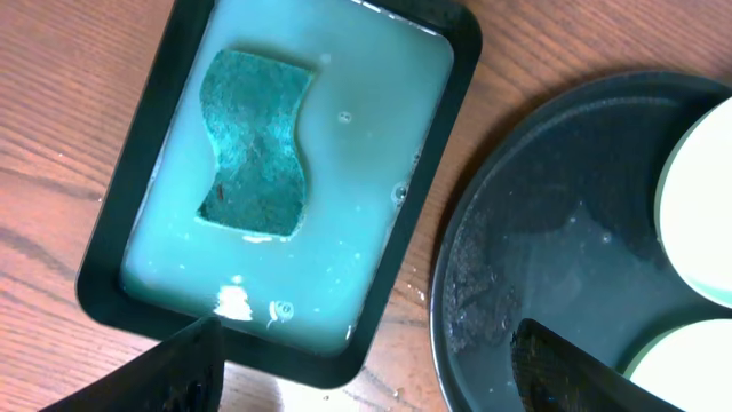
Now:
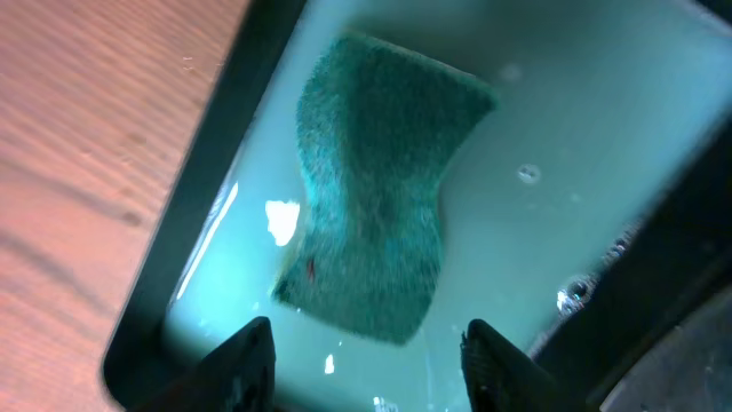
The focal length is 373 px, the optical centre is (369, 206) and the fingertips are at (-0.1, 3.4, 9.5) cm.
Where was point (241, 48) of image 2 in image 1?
[162, 66]
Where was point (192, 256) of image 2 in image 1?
[140, 212]
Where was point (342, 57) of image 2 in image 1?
[220, 62]
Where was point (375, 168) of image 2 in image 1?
[248, 118]
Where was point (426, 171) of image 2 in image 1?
[279, 119]
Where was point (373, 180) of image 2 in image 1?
[247, 125]
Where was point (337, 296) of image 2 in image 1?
[239, 206]
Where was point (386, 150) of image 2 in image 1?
[252, 108]
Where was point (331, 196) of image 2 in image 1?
[227, 145]
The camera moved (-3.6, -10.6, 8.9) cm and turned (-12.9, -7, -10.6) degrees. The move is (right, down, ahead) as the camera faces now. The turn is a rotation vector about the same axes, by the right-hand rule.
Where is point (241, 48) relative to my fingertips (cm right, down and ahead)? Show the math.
In image 1: (162, 66)
Lens distortion: small
Corrected for the turn = (162, 66) rotated by (12.9, 7, 10.6) degrees = (234, -64)
Shift in y = -64 - 48 = -112 px
Pixels from centre = -64 - 206 = -270 px
Depth = (focal length * move down - pixels from centre * move ahead) / shift = (373 * (-10.6) - (-270) * 8.9) / (-112) = (-3953.8 - (-2403)) / (-112) = -1550.8 / (-112) = 13.8 cm
Right of the camera = (x - centre x) * depth / focal length = (241 - 369) * 13.8 / 373 = -4.7 cm
Down from the camera = (y - centre y) * depth / focal length = (48 - 206) * 13.8 / 373 = -5.8 cm
Offset = (right, down, depth) - fingertips = (-4.7, -5.8, 13.8) - (-0.1, 3.4, 9.5) = (-4.6, -9.2, 4.3) cm
Between the fingers? no
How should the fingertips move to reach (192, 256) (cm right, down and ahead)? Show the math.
In image 1: (140, 212)
Lens distortion: small
Corrected for the turn = (140, 212) rotated by (12.9, 7, 10.6) degrees = (202, 92)
Shift in y = 92 - 256 = -164 px
Pixels from centre = 92 - 206 = -114 px
Depth = (focal length * move down - pixels from centre * move ahead) / shift = (373 * (-10.6) - (-114) * 8.9) / (-164) = (-3953.8 - (-1014.6)) / (-164) = -2939.2 / (-164) = 17.9 cm
Right of the camera = (x - centre x) * depth / focal length = (192 - 369) * 17.9 / 373 = -8.5 cm
Down from the camera = (y - centre y) * depth / focal length = (256 - 206) * 17.9 / 373 = 2.4 cm
Offset = (right, down, depth) - fingertips = (-8.5, 2.4, 17.9) - (-0.1, 3.4, 9.5) = (-8.4, -1.0, 8.4) cm
Between the fingers? no
